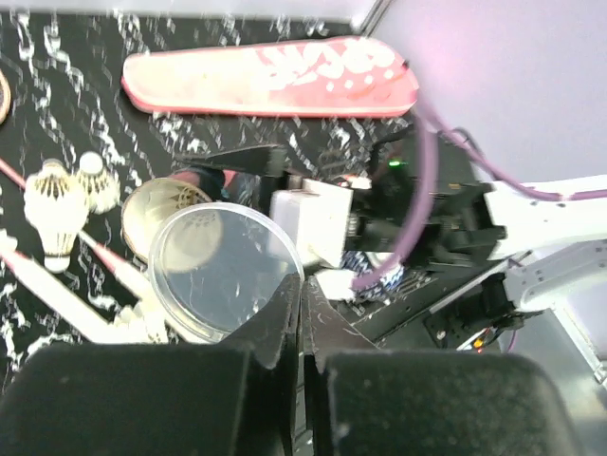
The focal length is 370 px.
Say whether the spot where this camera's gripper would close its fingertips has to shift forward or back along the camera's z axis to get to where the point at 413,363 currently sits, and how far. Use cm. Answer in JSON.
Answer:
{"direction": "back", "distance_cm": 11.7}

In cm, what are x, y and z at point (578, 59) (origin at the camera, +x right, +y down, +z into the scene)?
(52.2, -32.8, 69.9)

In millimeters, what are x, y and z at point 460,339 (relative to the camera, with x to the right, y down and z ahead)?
(281, 195, 664)

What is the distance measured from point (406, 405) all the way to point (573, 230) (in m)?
0.368

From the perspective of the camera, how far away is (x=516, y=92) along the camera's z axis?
79.8cm

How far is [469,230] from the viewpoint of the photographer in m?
0.312

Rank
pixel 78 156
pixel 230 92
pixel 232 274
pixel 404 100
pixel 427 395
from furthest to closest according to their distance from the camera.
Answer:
1. pixel 404 100
2. pixel 230 92
3. pixel 78 156
4. pixel 232 274
5. pixel 427 395

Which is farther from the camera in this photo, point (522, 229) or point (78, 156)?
point (78, 156)

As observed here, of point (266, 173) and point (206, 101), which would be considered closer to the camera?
point (266, 173)

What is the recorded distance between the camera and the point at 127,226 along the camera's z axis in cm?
24.8

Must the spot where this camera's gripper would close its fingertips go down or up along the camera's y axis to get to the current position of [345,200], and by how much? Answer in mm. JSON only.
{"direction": "up", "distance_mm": 38}

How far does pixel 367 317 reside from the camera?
61.9cm

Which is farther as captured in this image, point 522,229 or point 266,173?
point 522,229

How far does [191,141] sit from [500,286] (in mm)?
566

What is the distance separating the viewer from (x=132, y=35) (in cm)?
68.0

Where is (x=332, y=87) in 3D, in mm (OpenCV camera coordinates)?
(61, -320, 822)

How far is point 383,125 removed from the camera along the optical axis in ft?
2.832

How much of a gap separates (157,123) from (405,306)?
53.5 cm

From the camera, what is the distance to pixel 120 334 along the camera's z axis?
17.07 inches

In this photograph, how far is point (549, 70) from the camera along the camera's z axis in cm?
74.0

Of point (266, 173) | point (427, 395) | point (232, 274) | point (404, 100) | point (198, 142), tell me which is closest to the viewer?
point (427, 395)

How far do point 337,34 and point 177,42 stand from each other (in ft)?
1.416

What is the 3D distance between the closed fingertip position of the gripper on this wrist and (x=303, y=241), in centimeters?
6.3

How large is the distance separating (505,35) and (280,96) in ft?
1.655

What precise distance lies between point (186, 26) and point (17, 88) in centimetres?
34.4

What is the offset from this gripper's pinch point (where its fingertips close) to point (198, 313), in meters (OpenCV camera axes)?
(-0.043, 0.015, 0.005)

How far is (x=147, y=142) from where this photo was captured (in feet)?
1.952
